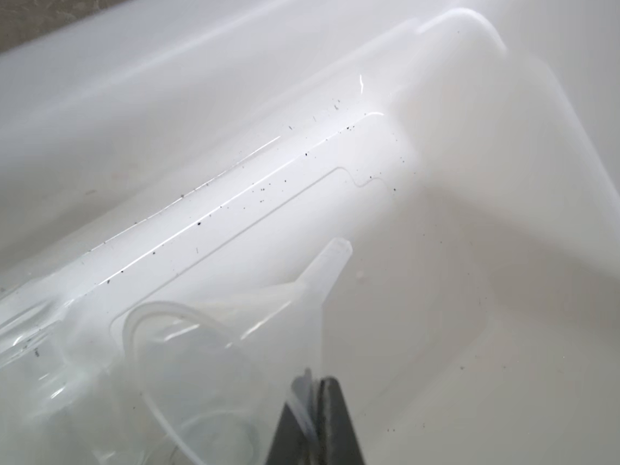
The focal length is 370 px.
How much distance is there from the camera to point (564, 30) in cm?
14.2

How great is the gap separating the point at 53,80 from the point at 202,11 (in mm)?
29

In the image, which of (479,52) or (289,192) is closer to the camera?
(479,52)

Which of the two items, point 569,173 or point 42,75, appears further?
point 569,173

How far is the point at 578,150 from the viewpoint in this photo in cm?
16.6

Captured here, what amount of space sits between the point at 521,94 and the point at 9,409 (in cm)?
30.5

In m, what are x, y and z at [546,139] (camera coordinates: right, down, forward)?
(0.118, -0.044, 0.175)

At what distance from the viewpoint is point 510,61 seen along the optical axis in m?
0.168

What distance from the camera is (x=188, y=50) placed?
6.8 cm

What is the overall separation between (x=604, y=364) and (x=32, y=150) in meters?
0.271

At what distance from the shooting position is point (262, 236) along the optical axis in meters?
0.241

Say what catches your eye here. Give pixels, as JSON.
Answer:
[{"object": "funnel", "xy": [267, 299]}]

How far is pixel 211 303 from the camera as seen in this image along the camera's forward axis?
0.232 m

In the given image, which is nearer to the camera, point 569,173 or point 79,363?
point 569,173

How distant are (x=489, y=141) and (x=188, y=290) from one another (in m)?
0.197

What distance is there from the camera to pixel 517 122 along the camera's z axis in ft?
0.600

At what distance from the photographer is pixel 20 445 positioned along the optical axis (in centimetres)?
20.8

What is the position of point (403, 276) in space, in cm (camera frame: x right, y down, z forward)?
(6.8, 2.8, 26.7)
